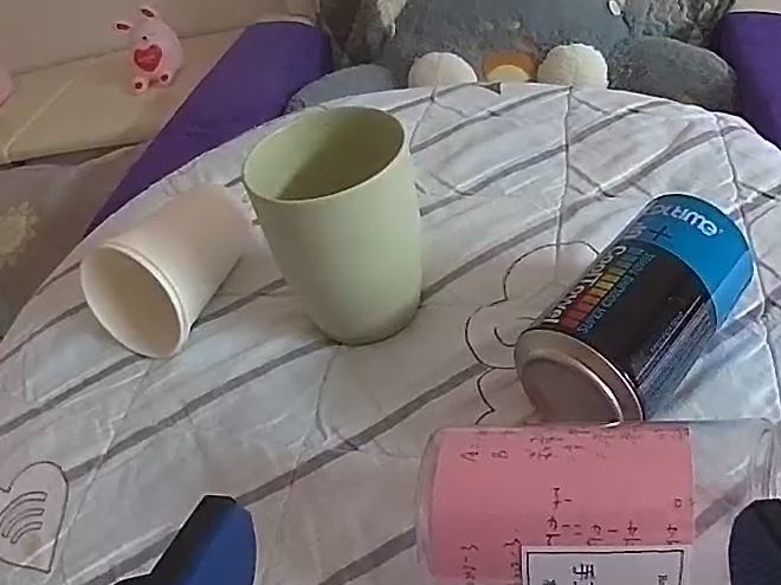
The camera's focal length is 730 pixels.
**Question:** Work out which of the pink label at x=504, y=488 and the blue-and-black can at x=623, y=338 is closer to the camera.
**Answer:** The pink label.

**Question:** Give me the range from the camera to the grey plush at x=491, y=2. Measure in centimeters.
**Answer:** Approx. 94 cm.

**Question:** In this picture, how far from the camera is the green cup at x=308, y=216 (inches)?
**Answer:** Approx. 12 in.

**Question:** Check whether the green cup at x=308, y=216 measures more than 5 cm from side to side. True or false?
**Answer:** True.

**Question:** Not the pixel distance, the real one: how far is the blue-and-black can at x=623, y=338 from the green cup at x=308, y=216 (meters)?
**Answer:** Approx. 0.14 m.

